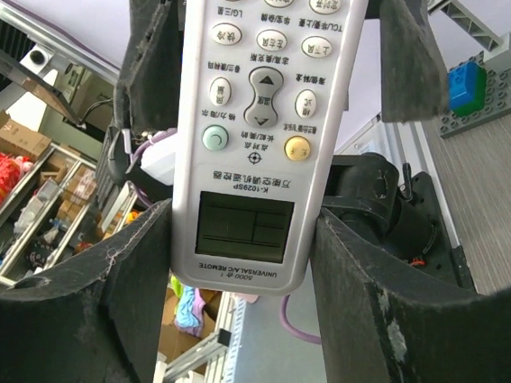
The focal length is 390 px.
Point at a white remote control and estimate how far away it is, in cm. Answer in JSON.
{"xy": [275, 0], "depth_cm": 10.6}
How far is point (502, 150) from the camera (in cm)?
44.1
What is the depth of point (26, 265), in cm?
327.8
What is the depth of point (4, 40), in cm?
352.9
